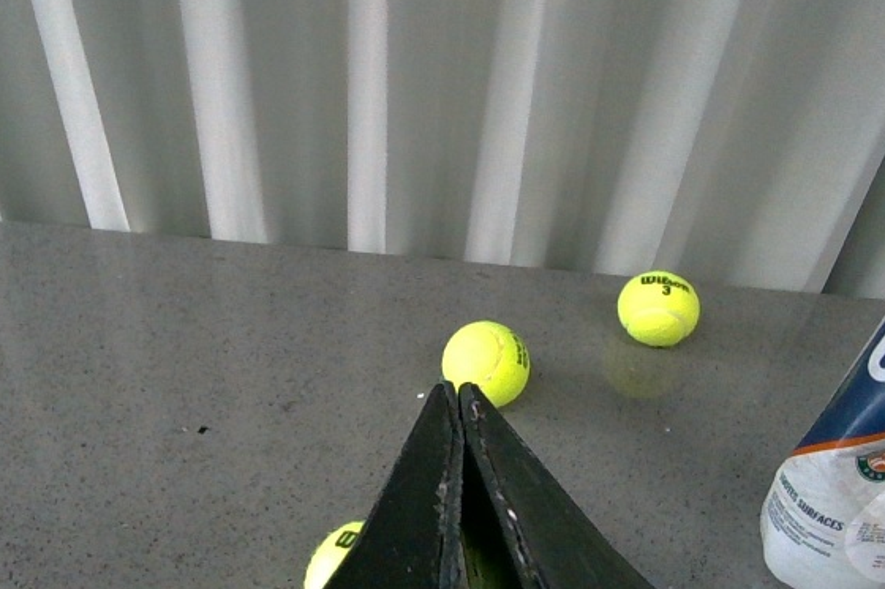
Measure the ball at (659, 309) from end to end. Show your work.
Actual span ≈ 6.7 cm
Opposite edges: (659, 272), (659, 346)
Span in pixels = 346 - 272 = 74 px
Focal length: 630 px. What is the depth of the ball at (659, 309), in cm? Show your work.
Depth = focal length × actual span / span in pixels = 630 × 6.7 / 74 = 57.0 cm
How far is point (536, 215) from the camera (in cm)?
65.6
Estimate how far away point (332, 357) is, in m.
0.540
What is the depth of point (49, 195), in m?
0.730
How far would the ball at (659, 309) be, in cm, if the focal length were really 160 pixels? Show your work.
Depth = focal length × actual span / span in pixels = 160 × 6.7 / 74 = 14.5 cm
